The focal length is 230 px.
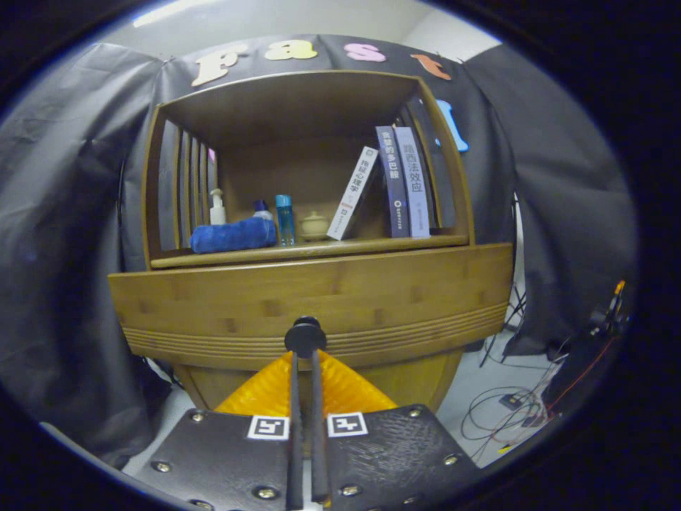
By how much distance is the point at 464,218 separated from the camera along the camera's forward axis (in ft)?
1.118

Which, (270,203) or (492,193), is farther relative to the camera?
(492,193)

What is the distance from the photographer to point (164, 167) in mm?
577

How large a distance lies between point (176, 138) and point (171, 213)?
0.333m

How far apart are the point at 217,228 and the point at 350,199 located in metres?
0.283

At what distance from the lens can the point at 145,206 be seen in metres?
0.287

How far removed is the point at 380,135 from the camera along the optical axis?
0.428m

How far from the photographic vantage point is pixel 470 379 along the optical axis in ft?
2.734

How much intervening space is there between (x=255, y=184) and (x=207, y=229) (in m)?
0.305

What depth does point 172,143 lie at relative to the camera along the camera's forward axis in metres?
0.573

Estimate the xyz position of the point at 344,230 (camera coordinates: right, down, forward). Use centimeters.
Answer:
(0.9, -6.3, 50.4)

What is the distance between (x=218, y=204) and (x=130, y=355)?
26.71 inches

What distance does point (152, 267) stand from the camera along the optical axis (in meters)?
0.296

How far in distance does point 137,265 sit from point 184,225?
0.355m

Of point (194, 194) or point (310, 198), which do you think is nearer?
point (194, 194)

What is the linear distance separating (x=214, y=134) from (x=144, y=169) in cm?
28.5

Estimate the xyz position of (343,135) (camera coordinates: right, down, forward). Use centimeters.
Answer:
(2.5, -42.5, 63.1)

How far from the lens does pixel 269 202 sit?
63.6 cm

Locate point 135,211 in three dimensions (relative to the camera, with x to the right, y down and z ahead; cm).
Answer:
(-66.5, -18.4, 53.5)

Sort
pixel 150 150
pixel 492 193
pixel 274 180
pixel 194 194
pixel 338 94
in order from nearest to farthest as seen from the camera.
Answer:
pixel 150 150 → pixel 338 94 → pixel 194 194 → pixel 274 180 → pixel 492 193

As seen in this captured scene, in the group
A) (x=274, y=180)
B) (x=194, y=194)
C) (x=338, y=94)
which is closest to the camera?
(x=338, y=94)

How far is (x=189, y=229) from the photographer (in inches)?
17.53

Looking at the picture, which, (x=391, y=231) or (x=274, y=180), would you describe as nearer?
(x=391, y=231)
